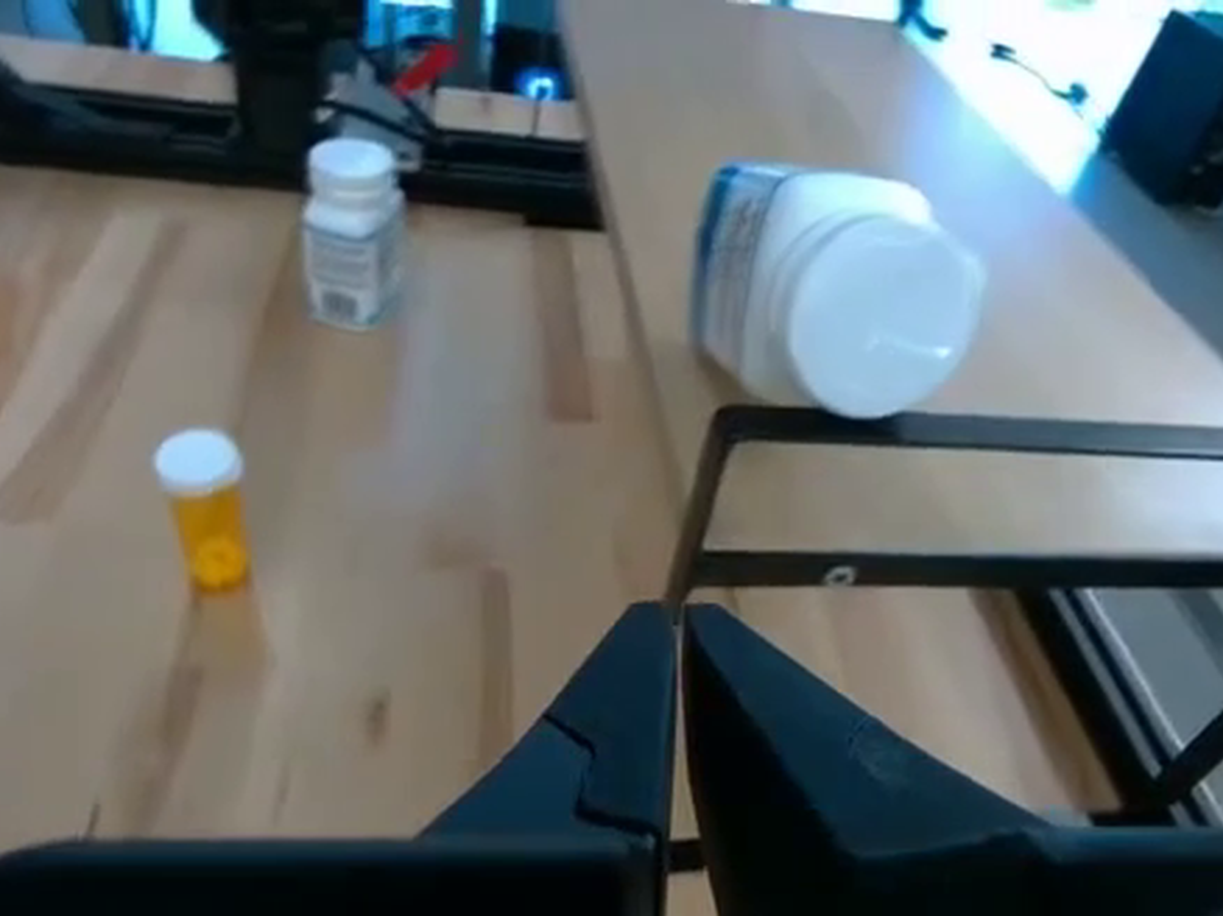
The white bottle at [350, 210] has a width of 4.8 cm.
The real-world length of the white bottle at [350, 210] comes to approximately 9.1 cm.
